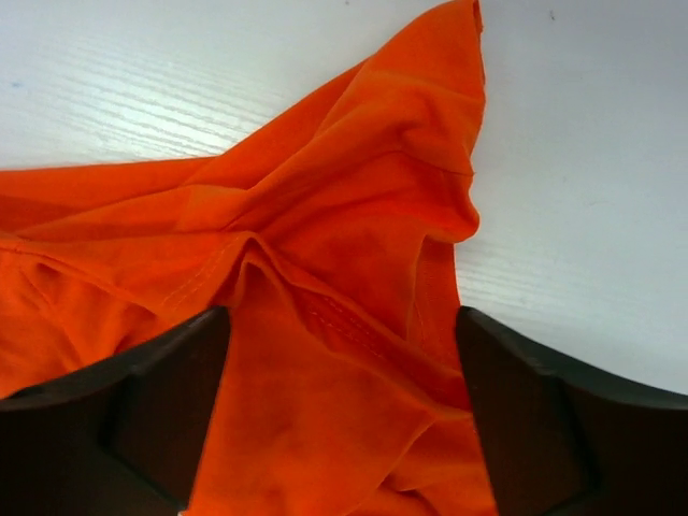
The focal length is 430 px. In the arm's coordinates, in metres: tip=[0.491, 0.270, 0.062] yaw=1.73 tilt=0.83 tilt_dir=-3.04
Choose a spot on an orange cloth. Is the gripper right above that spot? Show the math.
Orange cloth: at (318, 230)
Where the gripper would land: (337, 305)
Offset right in the picture ≈ -0.007 m
Offset up in the picture ≈ 0.031 m
Picture right, in the arm's axes = (cos(yaw), sin(yaw)) = (cos(1.73), sin(1.73)) = (-0.159, 0.987)
Picture up, in the arm's axes = (-sin(yaw), cos(yaw)) = (-0.987, -0.159)
Move = offset right · picture right + offset up · picture up = -0.007 · (-0.159, 0.987) + 0.031 · (-0.987, -0.159) = (-0.029, -0.012) m
New position = tip + move = (0.491, 0.270) + (-0.029, -0.012) = (0.462, 0.258) m
Distance to move = √((-0.029)² + (-0.012)²) = 0.031 m
Lined up (within 0.02 m)? 0.031 ≥ 0.02, so no
